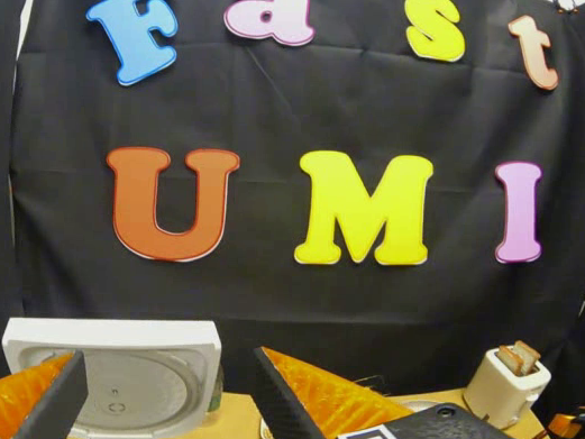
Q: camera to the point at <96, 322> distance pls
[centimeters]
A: 30.0 centimetres
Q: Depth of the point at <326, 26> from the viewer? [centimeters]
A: 78.4 centimetres
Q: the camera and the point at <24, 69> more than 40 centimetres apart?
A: yes
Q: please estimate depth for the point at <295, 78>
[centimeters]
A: 79.9 centimetres
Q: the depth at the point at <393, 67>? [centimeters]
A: 80.5 centimetres
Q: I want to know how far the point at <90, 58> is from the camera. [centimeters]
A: 72.5 centimetres
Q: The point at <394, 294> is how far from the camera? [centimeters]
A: 86.9 centimetres
